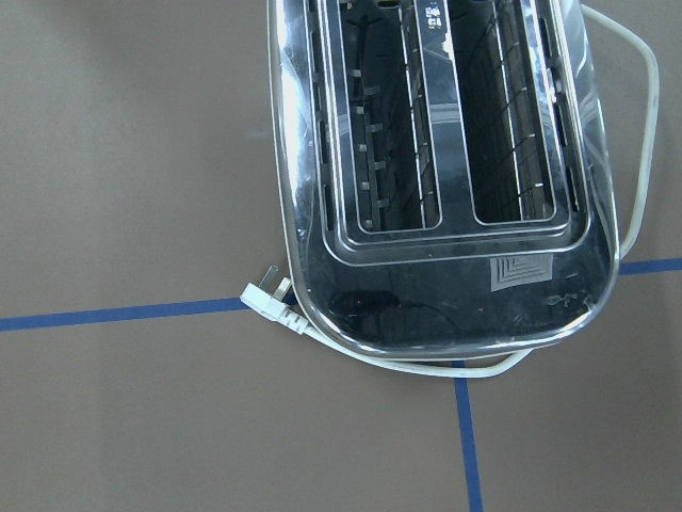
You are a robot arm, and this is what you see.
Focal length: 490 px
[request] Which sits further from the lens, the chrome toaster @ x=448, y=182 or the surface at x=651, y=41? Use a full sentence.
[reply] When the surface at x=651, y=41 and the chrome toaster @ x=448, y=182 are compared by camera distance, the farther is the surface at x=651, y=41.
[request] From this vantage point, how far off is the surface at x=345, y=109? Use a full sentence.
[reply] From the lens, the surface at x=345, y=109 is about 229 mm away.
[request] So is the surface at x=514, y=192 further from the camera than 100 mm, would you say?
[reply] yes
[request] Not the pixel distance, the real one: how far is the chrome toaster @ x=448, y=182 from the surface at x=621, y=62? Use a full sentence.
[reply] Between the chrome toaster @ x=448, y=182 and the surface at x=621, y=62, the distance is 327 mm.
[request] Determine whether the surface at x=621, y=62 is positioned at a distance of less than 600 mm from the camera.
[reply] yes
